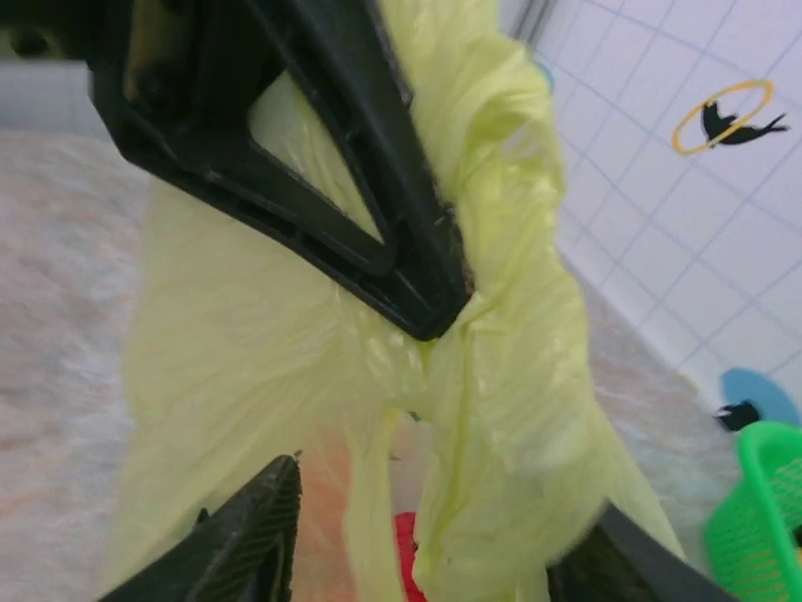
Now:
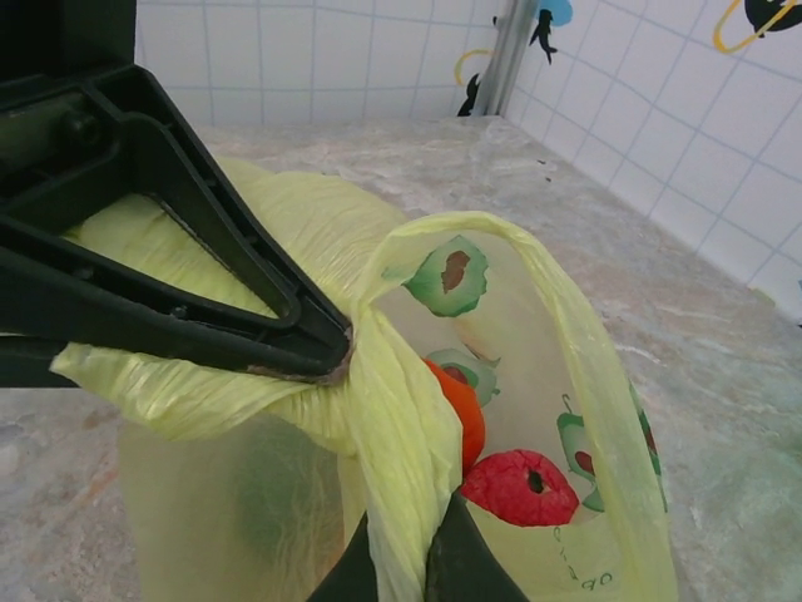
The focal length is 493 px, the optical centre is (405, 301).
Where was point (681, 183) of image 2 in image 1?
[630, 264]
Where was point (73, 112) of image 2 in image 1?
moved
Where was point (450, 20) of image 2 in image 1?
hidden
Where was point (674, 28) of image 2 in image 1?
[641, 121]
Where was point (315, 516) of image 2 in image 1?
hidden
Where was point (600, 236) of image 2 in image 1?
hidden
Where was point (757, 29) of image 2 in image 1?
[709, 140]
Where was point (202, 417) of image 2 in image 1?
moved
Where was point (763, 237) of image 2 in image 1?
[695, 329]
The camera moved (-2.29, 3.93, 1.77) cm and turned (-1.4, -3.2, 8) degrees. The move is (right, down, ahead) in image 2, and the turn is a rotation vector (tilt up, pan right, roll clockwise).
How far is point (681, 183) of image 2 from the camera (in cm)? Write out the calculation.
Match in image 1: (630, 264)
Lens distortion: small
Without the rotation = (630, 264) rotated by (1.4, 3.2, -8) degrees = (656, 217)
Shift in y = 217 - 183 = 34 px
Pixels from centre = 217 - 301 = -84 px
Depth = (focal length * move down - pixels from centre * move ahead) / shift = (493 * 3.93 - (-84) * 1.77) / 34 = (1937.49 - (-148.68)) / 34 = 2086.17 / 34 = 61.4 cm
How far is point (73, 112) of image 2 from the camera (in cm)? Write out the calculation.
Match in image 1: it moved, so can't triangulate
Estimated depth: about 9.1 cm
